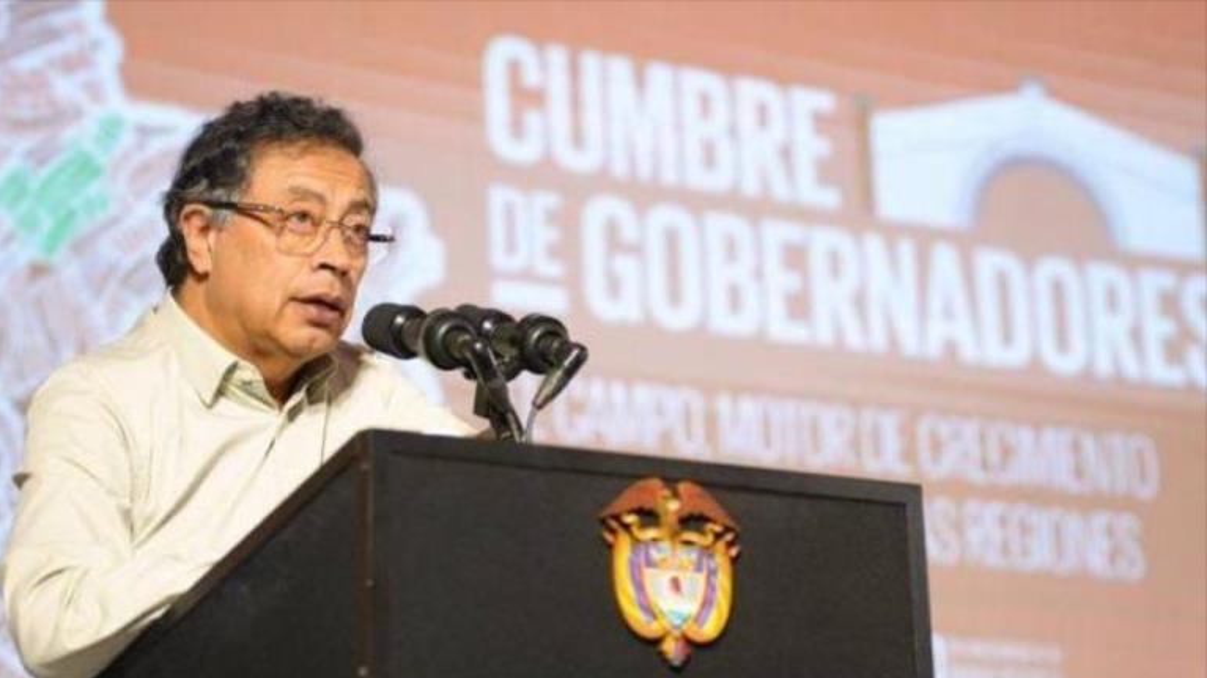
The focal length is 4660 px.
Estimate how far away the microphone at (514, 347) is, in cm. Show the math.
Edge pixels: (456, 307), (587, 358)
Physical span across the view ≈ 12.4 cm
Apparent span = √((587 − 456)² + (358 − 307)²) = 141 px
Depth = focal length × physical span / apparent span = 4660 × 12.4 / 141 = 409.8 cm
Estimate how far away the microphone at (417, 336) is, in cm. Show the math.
Edge pixels: (362, 321), (464, 344)
Physical span across the view ≈ 9.3 cm
Apparent span = √((464 − 362)² + (344 − 321)²) = 105 px
Depth = focal length × physical span / apparent span = 4660 × 9.3 / 105 = 412.7 cm
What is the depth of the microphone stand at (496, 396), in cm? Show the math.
Edge pixels: (476, 338), (517, 442)
Physical span across the view ≈ 9.7 cm
Apparent span = √((517 − 476)² + (442 − 338)²) = 112 px
Depth = focal length × physical span / apparent span = 4660 × 9.7 / 112 = 403.6 cm
